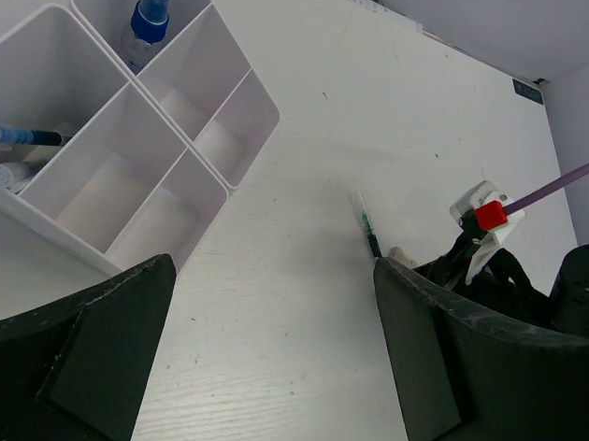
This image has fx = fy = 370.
Prompt: Could you work out the distance between the blue-capped bottle at pixel (144, 18) and the point at (469, 179)?
Response: 0.513 meters.

Prompt: What is the depth value of the blue-capped bottle at pixel (144, 18)?
Response: 0.239 meters.

Prompt: The point at (469, 179) is it farther from camera than the white tray at pixel (132, 81)? Yes or no?
Response: Yes.

Prompt: The point at (112, 183) from the white tray at pixel (132, 81), distance?
Response: 0.115 meters.

Prompt: how much further back is the point at (131, 202) compared to the point at (18, 326)
Response: 0.235 meters.

Prompt: Tell which is farther away: the point at (56, 415) or the point at (112, 183).
Response: The point at (112, 183).

Prompt: How far is the point at (538, 223) from where the picture was taken?
Response: 0.663 meters.

Prompt: Checking: how far is the point at (47, 166) from my camera right now?
Response: 0.187 meters.

